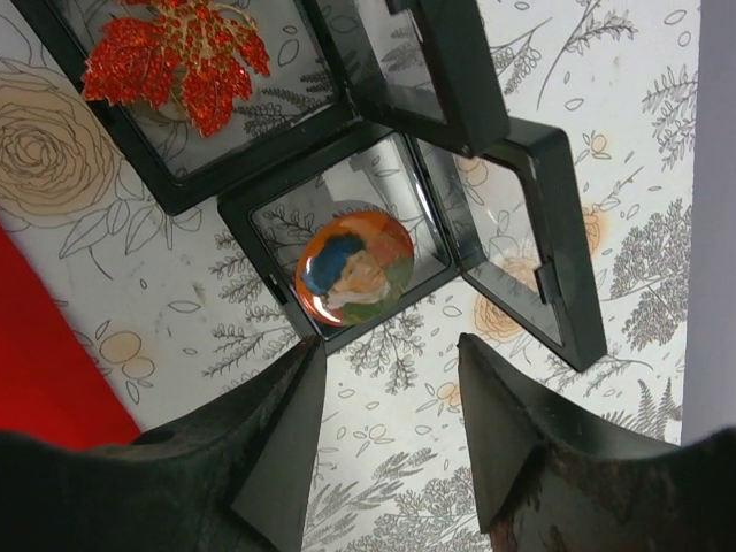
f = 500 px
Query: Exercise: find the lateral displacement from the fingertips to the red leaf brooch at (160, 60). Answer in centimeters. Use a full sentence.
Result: Relative to the jaws, the side-to-side position of the red leaf brooch at (160, 60) is 5.6 centimeters to the left.
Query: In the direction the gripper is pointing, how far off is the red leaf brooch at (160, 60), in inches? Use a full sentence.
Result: Moving straight along its axis, the tool tip reaches the level of the red leaf brooch at (160, 60) after 1.5 inches.
